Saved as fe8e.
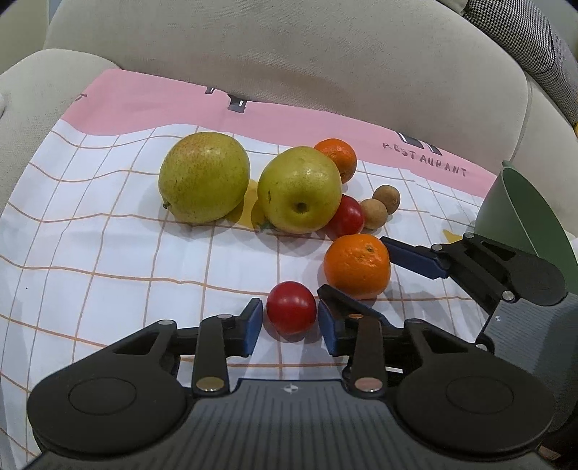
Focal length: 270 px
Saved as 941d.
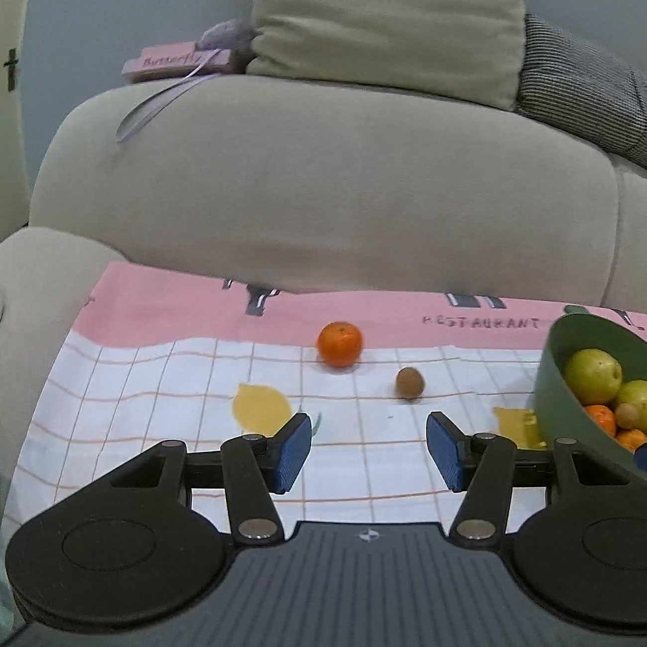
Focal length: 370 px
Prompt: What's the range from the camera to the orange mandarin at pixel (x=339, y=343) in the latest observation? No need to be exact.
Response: Looks like 34 cm.

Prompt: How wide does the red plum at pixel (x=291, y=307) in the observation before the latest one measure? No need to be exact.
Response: The red plum at pixel (x=291, y=307) in the observation before the latest one: about 3 cm.

